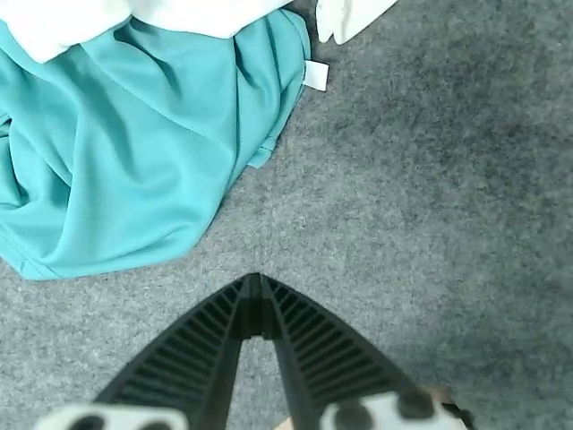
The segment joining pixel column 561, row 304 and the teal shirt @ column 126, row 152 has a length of 24.9cm.
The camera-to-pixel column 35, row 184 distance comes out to 22.1cm.
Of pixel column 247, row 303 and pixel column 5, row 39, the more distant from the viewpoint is pixel column 5, row 39.
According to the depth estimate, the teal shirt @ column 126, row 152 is 20.5cm from the camera.
